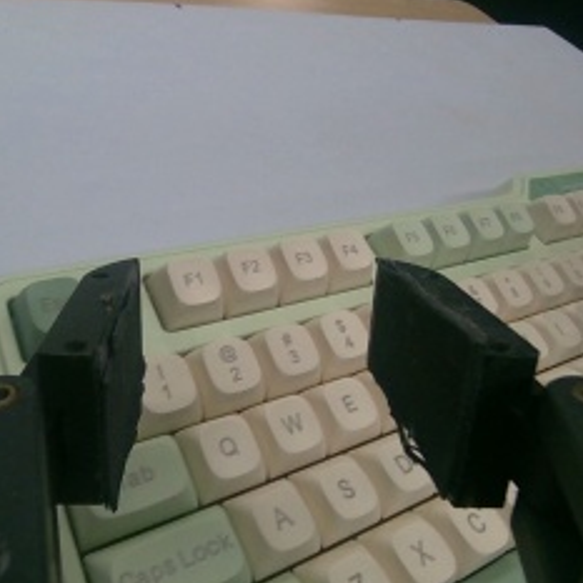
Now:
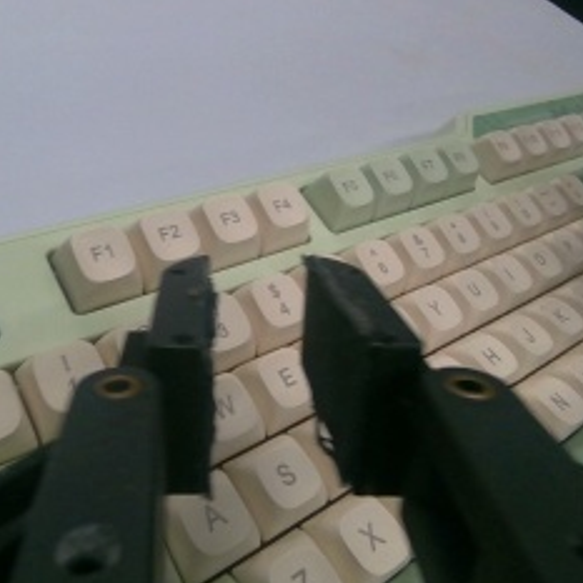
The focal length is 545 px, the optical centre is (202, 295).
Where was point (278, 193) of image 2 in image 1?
[347, 239]
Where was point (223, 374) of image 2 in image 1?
[290, 396]
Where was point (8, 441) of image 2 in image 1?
hidden
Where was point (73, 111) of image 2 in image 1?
[157, 151]
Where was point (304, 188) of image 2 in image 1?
[368, 236]
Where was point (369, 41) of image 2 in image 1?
[430, 101]
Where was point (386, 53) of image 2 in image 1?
[446, 114]
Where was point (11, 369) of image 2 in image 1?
hidden
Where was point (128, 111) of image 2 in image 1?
[206, 154]
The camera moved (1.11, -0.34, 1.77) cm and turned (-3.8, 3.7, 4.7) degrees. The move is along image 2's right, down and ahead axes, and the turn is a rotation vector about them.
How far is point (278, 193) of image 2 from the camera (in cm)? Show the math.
Match in image 1: (347, 239)
Lens distortion: small
Without the rotation = (347, 239) rotated by (3.8, -3.7, -4.7) degrees = (305, 193)
Parallax in x = 305 − 278 = 27 px
Pixels from centre = 305 − 202 = 103 px
Depth = (focal length × move right − pixels from centre × move ahead) / parallax = (545 × 1.11 − 103 × 1.77) / 27 = (604.95 − 182.31) / 27 = 422.64 / 27 = 15.7 cm
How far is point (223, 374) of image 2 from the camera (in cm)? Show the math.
Match in image 1: (290, 396)
Lens distortion: small
Without the rotation = (290, 396) rotated by (3.8, -3.7, -4.7) degrees = (260, 352)
Parallax in x = 260 − 223 = 37 px
Pixels from centre = 260 − 202 = 58 px
Depth = (focal length × move right − pixels from centre × move ahead) / parallax = (545 × 1.11 − 58 × 1.77) / 37 = (604.95 − 102.66) / 37 = 502.29 / 37 = 13.6 cm
